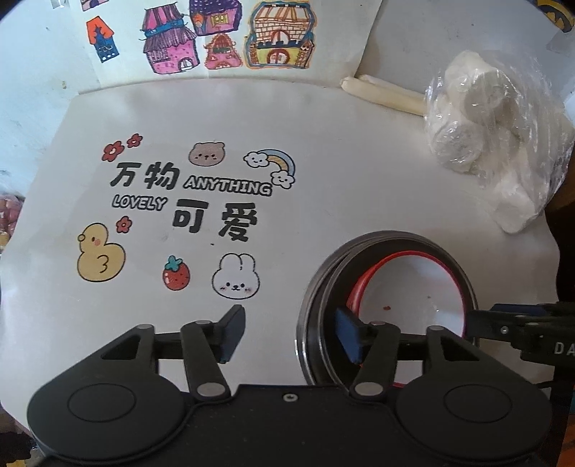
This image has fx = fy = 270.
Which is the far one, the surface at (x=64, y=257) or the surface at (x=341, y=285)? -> Probably the surface at (x=64, y=257).
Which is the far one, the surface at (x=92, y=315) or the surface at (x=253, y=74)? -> Probably the surface at (x=253, y=74).
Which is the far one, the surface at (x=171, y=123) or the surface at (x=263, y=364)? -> Probably the surface at (x=171, y=123).
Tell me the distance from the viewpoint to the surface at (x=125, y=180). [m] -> Looks like 0.247 metres.
